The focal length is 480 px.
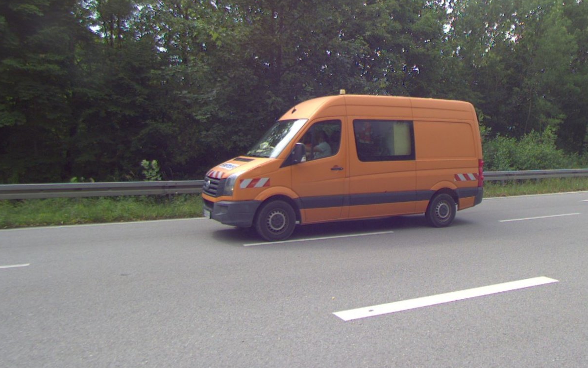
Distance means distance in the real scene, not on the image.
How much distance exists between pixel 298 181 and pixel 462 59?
75.9 feet

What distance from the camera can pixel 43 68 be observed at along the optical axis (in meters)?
15.5

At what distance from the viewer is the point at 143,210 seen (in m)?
11.2

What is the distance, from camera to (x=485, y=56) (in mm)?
23992

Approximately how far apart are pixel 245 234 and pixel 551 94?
28.6 m

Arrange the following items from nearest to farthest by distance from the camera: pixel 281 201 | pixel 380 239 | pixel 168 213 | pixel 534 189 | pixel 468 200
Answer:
pixel 380 239, pixel 281 201, pixel 468 200, pixel 168 213, pixel 534 189

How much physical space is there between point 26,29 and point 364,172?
14477mm

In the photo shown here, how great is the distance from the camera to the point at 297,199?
28.4ft

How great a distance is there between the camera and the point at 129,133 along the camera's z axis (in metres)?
18.9

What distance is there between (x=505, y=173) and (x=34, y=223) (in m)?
9.97

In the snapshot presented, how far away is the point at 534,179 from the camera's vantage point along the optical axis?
1815 cm

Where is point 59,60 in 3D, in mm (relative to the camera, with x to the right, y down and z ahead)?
(-8521, -4371, 18393)

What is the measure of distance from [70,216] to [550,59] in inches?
1030

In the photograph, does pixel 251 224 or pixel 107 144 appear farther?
pixel 107 144

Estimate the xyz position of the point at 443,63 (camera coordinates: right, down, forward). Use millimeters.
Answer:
(7679, -5931, 23874)

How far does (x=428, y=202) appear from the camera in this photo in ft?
31.9

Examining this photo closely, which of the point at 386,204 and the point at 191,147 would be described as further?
the point at 191,147

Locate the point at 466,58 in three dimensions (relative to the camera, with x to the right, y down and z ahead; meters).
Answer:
(10.39, -7.28, 27.86)

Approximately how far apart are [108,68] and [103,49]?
2.51m

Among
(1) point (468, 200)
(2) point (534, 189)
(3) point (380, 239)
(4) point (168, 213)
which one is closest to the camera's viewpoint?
(3) point (380, 239)

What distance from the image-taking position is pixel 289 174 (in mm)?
8840

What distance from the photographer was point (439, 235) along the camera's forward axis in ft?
27.9
